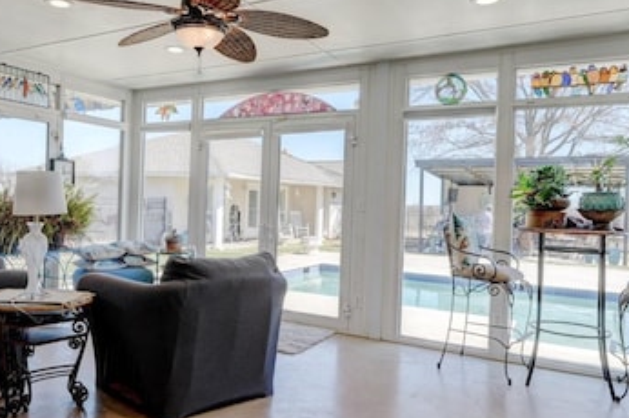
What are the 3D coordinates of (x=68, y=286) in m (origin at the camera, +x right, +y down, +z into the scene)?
(-2.66, 0.83, 5.57)

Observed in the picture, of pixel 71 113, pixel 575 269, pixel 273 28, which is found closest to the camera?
pixel 273 28

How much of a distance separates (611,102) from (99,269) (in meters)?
4.55

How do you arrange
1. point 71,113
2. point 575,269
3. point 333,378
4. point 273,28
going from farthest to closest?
point 71,113, point 575,269, point 333,378, point 273,28

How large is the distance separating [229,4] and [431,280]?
335 centimetres

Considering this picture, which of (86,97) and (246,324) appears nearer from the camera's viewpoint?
(246,324)

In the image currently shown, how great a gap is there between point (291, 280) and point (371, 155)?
1600 mm

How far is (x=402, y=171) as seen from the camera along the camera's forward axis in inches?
208

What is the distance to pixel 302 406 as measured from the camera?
3.44m

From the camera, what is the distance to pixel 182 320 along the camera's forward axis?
9.53ft

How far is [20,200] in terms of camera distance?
9.92 feet

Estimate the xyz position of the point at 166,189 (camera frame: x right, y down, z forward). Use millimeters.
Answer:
(-1821, -235, 6470)

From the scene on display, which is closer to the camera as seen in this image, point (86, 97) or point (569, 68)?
point (569, 68)

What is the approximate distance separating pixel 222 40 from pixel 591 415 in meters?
3.21

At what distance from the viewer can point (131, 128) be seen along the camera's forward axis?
6523mm

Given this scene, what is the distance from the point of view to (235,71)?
5.69 metres

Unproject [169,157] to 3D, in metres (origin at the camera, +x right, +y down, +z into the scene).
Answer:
(-1.77, -0.63, 6.44)

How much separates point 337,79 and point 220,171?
1688mm

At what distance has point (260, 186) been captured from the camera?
595 centimetres

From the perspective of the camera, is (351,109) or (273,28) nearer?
(273,28)

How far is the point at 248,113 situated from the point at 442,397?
355 cm

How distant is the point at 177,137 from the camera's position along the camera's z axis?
6.41 meters

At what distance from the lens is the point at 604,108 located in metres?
4.59
